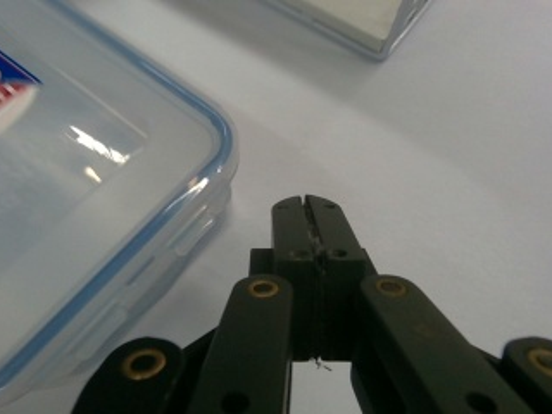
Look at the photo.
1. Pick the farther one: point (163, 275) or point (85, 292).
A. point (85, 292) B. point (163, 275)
B
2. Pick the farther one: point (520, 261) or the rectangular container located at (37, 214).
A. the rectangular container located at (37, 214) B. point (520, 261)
B
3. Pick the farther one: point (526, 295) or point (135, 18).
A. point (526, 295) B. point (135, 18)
B
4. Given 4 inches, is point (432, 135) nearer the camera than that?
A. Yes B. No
B
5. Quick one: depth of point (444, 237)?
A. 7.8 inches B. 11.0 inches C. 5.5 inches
A
